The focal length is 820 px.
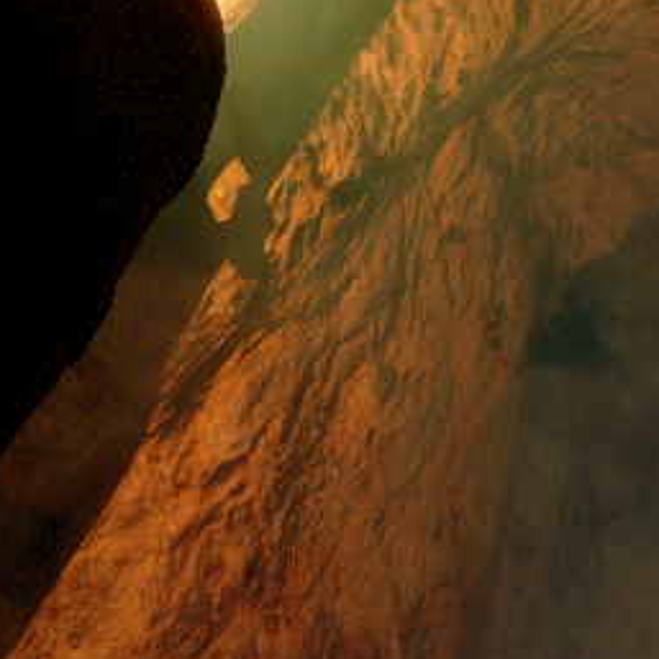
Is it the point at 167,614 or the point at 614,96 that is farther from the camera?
the point at 614,96

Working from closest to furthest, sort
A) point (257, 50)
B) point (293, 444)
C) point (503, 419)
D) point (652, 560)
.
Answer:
point (257, 50) → point (293, 444) → point (503, 419) → point (652, 560)

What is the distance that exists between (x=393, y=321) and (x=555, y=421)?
3.67 m

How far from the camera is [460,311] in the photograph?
15.0 ft

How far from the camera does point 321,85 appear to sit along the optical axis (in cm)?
298

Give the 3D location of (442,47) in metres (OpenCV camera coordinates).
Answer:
(0.49, -1.23, 3.40)

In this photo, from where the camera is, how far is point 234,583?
11.9 feet

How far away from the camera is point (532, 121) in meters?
4.66

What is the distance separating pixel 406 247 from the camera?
4.06 metres

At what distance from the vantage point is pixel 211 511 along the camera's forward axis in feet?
11.5

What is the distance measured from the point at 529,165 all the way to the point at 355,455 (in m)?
2.07

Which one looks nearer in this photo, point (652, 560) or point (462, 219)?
point (462, 219)

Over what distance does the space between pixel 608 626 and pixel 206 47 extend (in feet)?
28.6

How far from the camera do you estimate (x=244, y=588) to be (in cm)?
368

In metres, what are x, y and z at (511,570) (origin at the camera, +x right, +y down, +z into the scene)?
(1.29, 1.63, 6.17)

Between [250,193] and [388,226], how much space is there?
3.76 feet

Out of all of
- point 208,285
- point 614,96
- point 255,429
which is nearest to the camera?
point 208,285

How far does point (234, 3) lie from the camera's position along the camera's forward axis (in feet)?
5.97

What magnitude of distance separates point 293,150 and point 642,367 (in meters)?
5.24

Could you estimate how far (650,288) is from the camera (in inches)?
238

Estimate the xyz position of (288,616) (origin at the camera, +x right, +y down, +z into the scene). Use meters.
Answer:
(-0.18, 1.23, 3.94)

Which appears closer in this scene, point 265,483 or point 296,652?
point 265,483

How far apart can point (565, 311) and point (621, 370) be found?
2.26 ft
